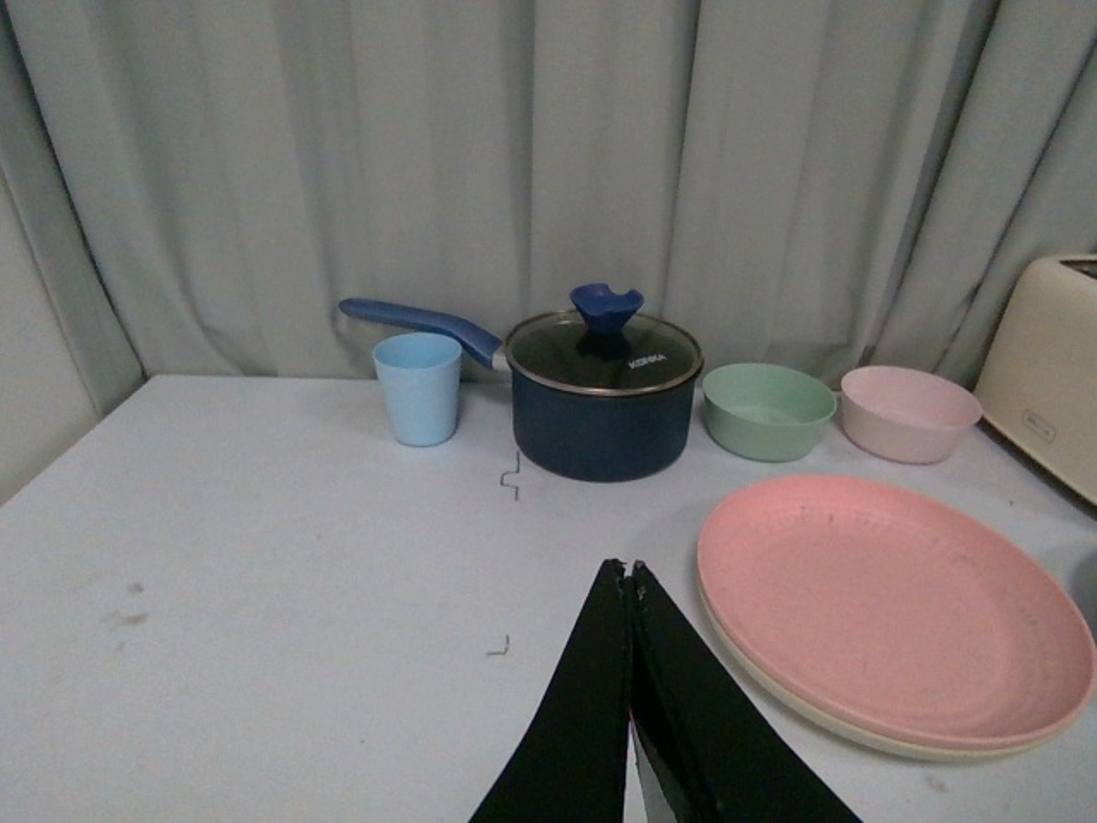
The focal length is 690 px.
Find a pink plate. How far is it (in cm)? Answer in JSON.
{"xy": [885, 612], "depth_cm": 44.0}
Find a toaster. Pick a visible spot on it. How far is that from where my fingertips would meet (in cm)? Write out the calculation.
Where the fingertips would meet: pixel (607, 565), depth ≈ 10.2 cm
Toaster: pixel (1037, 378), depth ≈ 59.0 cm
Ahead = object depth − fingertip depth = 59.0 − 10.2 = 48.8 cm
Right of the fingertips ≈ 41.8 cm
Down from the fingertips ≈ -5.9 cm
Straight-line distance = √(ahead² + right² + down²) = √(48.8² + 41.8² + (-5.9)²) = 64.5 cm
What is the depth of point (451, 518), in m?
0.530
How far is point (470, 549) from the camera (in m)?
0.499
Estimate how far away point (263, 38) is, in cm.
51.8
